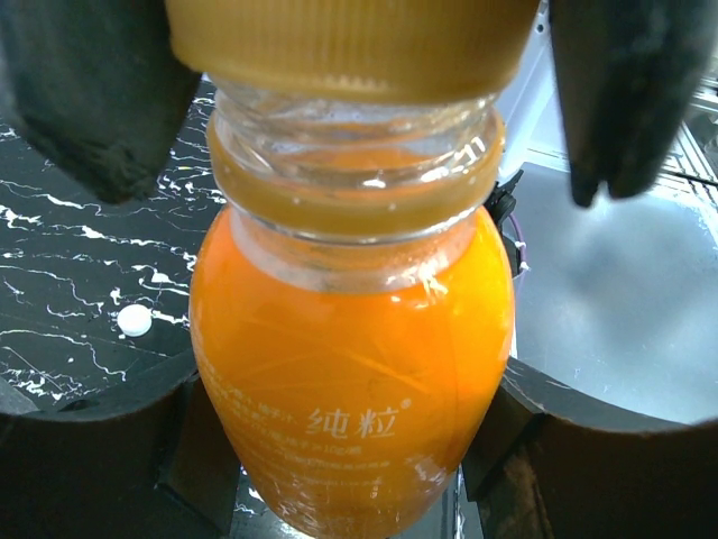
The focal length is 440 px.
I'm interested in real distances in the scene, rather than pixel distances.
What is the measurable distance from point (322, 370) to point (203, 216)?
1.792 feet

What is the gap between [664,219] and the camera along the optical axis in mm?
751

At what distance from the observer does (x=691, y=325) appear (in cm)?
60.1

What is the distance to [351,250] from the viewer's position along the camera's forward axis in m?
0.063

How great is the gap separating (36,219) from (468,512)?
578 mm

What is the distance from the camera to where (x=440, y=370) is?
7.3 cm

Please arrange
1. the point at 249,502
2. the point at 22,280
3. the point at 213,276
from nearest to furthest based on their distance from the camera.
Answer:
the point at 213,276 → the point at 249,502 → the point at 22,280

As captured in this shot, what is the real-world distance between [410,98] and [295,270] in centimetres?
3.0

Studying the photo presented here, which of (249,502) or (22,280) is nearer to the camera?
(249,502)

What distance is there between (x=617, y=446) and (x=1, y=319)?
549mm

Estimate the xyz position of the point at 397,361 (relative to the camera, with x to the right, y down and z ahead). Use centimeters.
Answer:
(0.6, 1.4, 7.0)

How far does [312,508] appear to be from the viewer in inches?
3.78

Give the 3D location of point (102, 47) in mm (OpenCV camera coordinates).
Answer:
(-23, -20, 39)

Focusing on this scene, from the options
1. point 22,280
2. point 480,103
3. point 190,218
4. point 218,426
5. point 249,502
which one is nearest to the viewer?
point 480,103

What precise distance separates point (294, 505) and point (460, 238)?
72 millimetres

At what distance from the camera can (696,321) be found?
0.606 meters

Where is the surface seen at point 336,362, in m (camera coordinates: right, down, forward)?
(-0.004, 0.014, 0.068)

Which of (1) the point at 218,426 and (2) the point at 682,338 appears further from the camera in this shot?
(2) the point at 682,338

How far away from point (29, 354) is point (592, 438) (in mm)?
507

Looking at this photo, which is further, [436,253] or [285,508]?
[285,508]

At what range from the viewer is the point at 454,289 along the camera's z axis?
0.071m

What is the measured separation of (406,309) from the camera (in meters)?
0.068

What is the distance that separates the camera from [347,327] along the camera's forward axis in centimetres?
6.7
